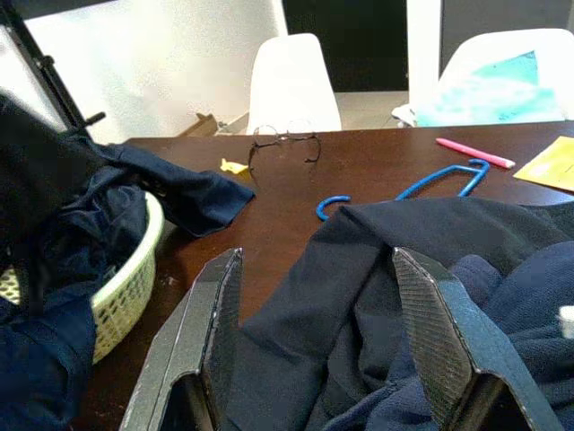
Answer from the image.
How far back from the lens is the pale green basket at [126, 288]? Roughly is fine.
Answer:
346 mm
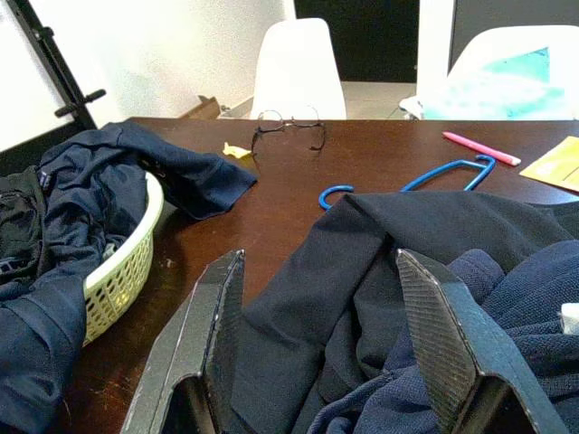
How far back from the lens is point [133, 127]? Roughly is fine.
Answer:
479 mm
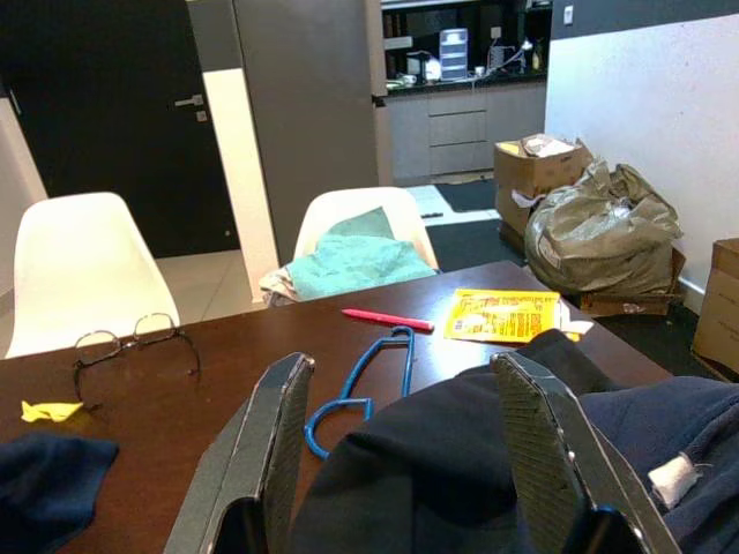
How far back from the lens is point [550, 349]? Roughly is fine.
Answer:
465 mm
